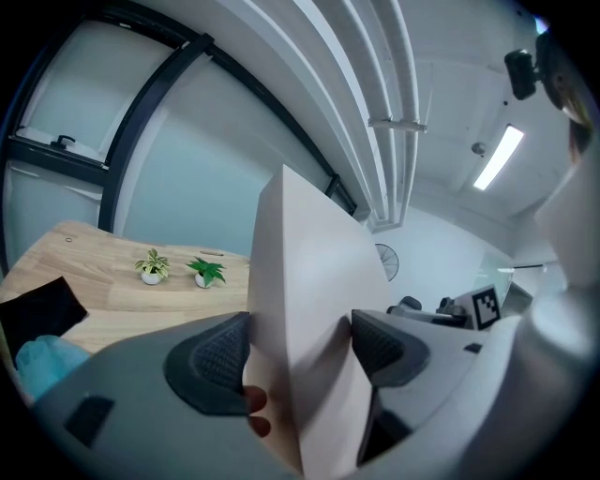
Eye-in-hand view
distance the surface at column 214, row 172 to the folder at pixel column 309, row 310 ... 101.1 cm
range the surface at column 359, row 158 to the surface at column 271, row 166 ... 91.1 cm
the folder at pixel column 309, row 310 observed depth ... 7.3 cm
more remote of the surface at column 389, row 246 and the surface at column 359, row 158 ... the surface at column 389, row 246
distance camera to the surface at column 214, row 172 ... 76.2 cm
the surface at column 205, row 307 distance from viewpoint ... 32.7 cm
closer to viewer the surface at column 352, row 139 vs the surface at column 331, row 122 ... the surface at column 331, row 122
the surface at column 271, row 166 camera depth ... 102.7 cm
